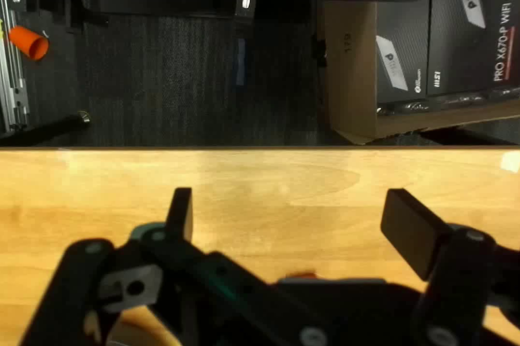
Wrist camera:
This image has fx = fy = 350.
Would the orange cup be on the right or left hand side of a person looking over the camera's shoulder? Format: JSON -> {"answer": "left"}
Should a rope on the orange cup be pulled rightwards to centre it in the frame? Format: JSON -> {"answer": "yes"}
